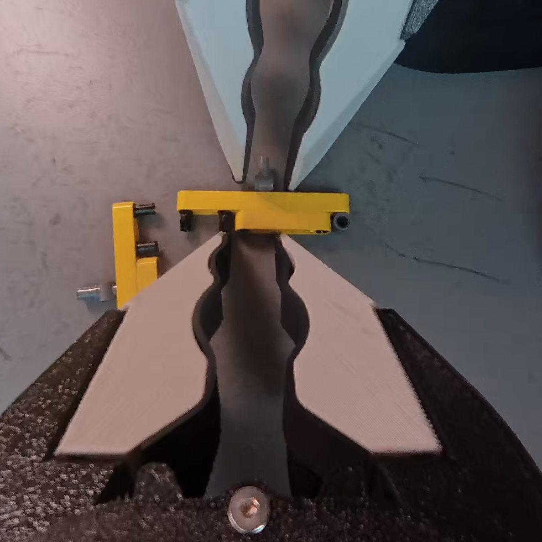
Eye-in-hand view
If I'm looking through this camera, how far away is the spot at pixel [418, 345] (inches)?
About 3.4 in
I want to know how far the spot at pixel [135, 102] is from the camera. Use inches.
About 6.4 in
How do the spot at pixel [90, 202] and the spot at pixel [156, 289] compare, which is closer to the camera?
The spot at pixel [156, 289]
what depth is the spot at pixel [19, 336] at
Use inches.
About 5.6 in
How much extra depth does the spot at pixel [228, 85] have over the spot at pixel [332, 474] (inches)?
About 2.0 in
